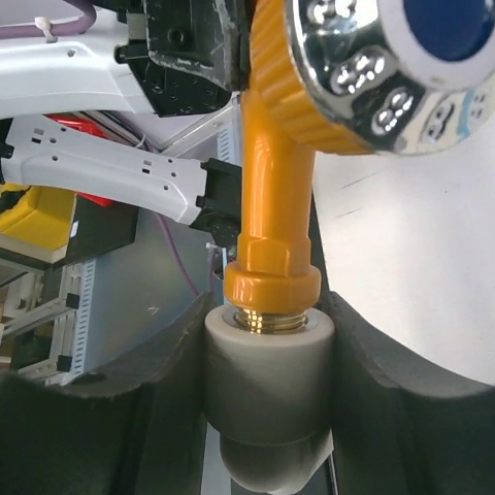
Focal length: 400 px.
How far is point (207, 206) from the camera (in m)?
0.438
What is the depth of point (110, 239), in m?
0.779
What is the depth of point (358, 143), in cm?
8.0
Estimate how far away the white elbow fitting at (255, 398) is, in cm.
11.1
